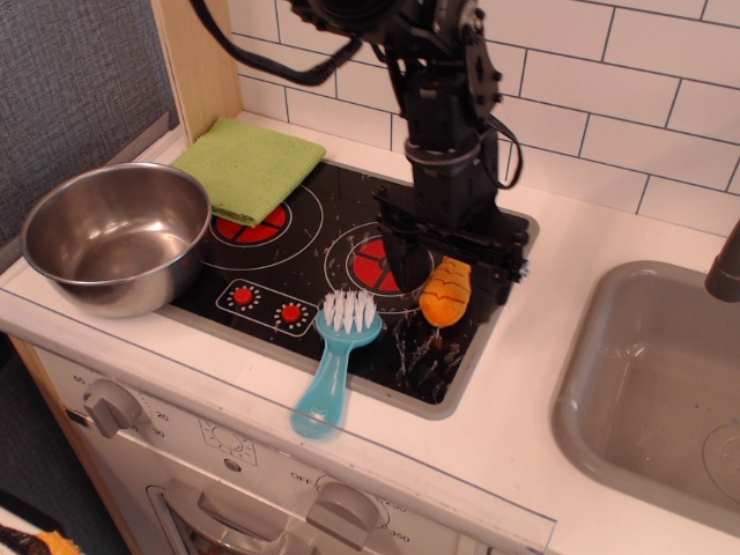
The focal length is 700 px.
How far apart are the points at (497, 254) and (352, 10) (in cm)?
17.1
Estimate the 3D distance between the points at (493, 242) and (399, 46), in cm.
12.7
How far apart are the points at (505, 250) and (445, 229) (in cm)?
3.5
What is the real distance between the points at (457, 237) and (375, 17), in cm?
17.4
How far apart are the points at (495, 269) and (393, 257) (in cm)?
7.3
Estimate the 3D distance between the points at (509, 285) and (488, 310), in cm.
2.2
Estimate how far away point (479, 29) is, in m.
0.324
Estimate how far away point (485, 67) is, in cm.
34.6
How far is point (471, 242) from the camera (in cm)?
40.6
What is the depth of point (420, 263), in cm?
45.0
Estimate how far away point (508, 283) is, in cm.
41.5
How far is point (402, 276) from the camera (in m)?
0.440
